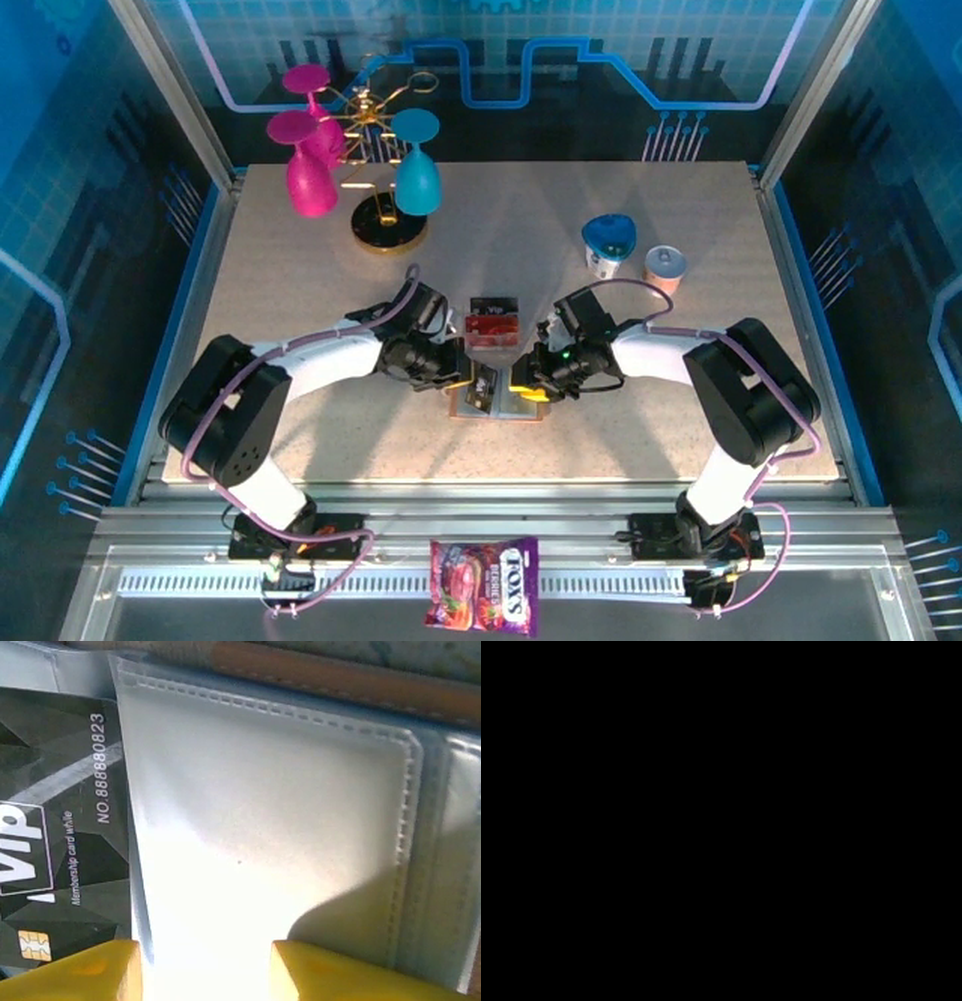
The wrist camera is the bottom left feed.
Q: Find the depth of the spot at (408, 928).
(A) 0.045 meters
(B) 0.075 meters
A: (B)
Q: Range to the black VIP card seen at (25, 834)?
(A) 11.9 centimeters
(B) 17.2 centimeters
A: (A)
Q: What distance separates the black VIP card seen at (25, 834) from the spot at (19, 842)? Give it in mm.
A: 3 millimeters
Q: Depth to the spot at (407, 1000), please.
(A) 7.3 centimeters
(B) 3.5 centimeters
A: (A)
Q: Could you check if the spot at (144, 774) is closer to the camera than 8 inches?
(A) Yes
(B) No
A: (A)
